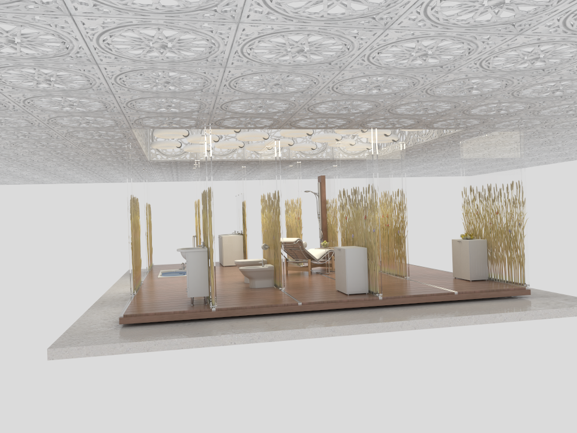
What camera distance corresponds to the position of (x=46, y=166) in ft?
45.1

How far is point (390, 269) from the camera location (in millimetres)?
10448

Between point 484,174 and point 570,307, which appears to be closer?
point 570,307

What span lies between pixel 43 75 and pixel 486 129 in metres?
7.80

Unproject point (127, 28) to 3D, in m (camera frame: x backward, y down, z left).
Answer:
(-4.07, -1.49, 1.27)

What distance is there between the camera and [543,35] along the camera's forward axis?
15.0 ft

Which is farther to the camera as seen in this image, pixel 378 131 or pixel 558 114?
pixel 378 131

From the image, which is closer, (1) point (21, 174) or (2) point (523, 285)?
(2) point (523, 285)

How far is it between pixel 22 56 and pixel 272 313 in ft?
14.8

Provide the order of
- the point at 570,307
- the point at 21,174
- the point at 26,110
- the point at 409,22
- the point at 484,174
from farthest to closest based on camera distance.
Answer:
the point at 21,174
the point at 484,174
the point at 570,307
the point at 26,110
the point at 409,22

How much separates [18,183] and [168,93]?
49.4 feet

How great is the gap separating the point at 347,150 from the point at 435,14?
4941mm

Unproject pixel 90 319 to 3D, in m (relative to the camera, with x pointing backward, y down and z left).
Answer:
(-7.64, 1.53, 2.93)

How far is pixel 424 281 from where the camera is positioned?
9435 millimetres

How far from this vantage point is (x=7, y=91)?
5.85 metres

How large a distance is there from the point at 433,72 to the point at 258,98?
2205mm

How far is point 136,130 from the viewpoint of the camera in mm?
9562

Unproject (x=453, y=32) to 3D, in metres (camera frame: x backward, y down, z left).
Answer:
(-4.44, -1.58, -1.42)

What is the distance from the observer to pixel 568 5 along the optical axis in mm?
3925

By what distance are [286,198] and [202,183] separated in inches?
235

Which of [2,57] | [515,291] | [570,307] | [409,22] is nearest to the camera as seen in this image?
[409,22]

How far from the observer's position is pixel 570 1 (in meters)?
3.85

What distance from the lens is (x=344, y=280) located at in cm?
818
